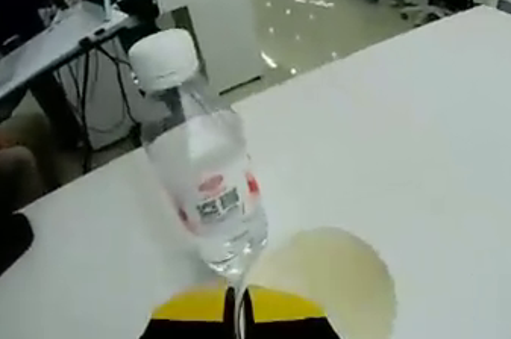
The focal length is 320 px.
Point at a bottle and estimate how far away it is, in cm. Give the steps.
Position in the image: (194, 144)
Edges: (159, 175), (242, 133)
Span in pixels = sqrt((242 - 159)**2 + (175 - 133)**2) = 93 px
True span ~ 4.9 cm
Depth = focal length * true span / span in pixels = 320 * 4.9 / 93 = 16.9 cm
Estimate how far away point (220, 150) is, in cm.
16.4
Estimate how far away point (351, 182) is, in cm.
28.0
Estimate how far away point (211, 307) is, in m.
0.09
